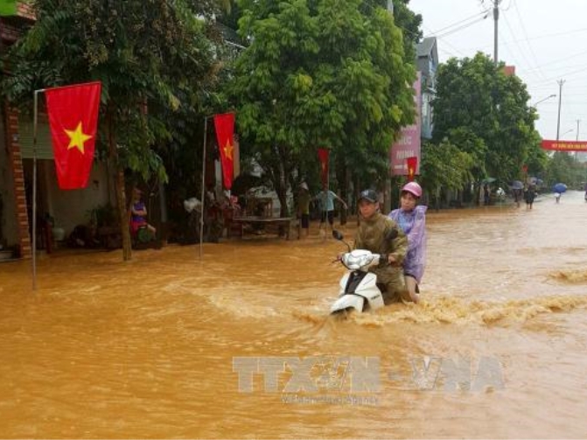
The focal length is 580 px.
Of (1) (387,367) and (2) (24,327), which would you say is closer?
(1) (387,367)

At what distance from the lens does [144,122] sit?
1077 cm

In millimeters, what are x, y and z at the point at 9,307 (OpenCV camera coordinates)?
(-3574, 1100, 7222)

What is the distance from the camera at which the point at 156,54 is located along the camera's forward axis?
33.4ft

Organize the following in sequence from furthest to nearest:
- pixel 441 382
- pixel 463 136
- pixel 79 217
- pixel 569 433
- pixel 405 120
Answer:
pixel 463 136
pixel 405 120
pixel 79 217
pixel 441 382
pixel 569 433

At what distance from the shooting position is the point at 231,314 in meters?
6.80

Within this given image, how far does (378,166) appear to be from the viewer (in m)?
20.3

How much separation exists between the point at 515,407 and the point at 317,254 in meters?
8.97

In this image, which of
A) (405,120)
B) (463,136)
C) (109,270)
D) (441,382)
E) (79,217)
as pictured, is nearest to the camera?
(441,382)

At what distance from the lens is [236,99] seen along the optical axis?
14.9 metres

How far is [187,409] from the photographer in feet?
12.8

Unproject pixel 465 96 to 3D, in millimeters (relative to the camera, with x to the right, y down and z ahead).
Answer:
(10327, -7392, 34493)

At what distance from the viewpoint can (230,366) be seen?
489 centimetres

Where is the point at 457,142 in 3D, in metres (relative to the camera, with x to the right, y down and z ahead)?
(9.65, -4.59, 33.96)

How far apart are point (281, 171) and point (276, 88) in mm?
3444

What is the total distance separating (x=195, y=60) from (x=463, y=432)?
8.87 m

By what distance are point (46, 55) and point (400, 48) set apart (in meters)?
9.84

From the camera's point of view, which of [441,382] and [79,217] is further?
[79,217]

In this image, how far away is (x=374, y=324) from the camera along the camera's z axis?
5.79 m

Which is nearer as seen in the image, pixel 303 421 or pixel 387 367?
pixel 303 421

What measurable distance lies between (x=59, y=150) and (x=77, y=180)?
496 mm

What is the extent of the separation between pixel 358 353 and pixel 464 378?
3.34ft

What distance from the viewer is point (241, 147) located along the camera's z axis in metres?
16.8
